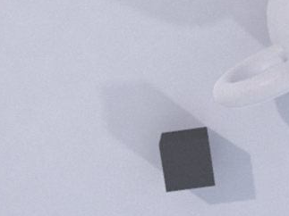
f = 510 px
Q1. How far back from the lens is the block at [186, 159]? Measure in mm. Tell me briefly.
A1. The block at [186, 159] appears at a camera distance of 245 millimetres.

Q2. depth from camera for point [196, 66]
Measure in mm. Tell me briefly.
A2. Relative to the camera, point [196, 66] sits at a depth of 260 millimetres.

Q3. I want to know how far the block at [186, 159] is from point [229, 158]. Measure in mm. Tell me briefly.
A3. The segment joining the block at [186, 159] and point [229, 158] has a length of 33 millimetres.

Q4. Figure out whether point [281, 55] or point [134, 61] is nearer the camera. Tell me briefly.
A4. Of point [134, 61] and point [281, 55], the camera is closer to point [281, 55].

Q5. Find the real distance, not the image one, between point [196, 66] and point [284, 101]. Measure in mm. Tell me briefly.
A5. The distance of point [196, 66] from point [284, 101] is about 49 millimetres.

